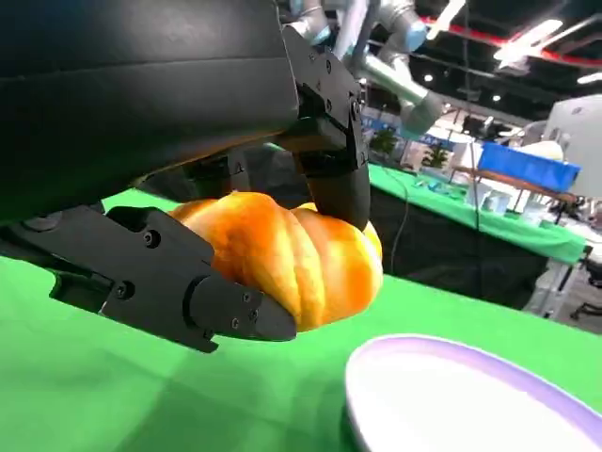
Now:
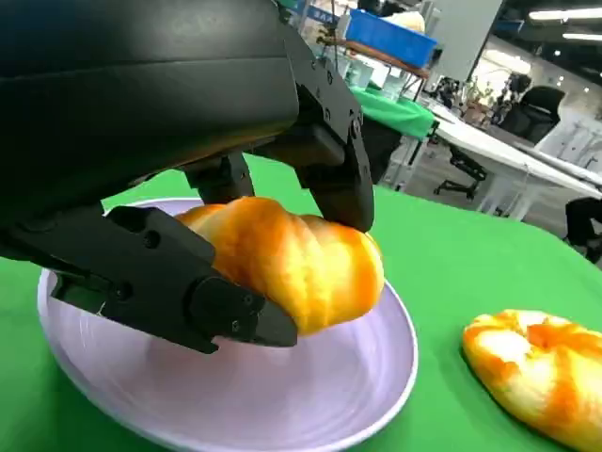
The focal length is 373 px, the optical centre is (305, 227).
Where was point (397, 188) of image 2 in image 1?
[546, 316]
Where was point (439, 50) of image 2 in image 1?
[576, 173]
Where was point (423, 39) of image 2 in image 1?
[563, 165]
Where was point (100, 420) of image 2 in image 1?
out of view
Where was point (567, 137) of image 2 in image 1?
out of view
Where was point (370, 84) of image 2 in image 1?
[507, 209]
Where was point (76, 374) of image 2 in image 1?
out of view
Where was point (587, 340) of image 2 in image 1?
out of view
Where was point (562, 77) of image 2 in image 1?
out of view
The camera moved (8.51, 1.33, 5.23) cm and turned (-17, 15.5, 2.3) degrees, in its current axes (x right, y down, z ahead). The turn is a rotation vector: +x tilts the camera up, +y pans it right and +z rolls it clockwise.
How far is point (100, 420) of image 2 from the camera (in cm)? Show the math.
In image 1: out of view, so can't triangulate
Depth ≈ 14.2 cm
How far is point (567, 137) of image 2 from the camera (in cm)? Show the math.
In image 1: out of view, so can't triangulate
Depth ≈ 484.8 cm
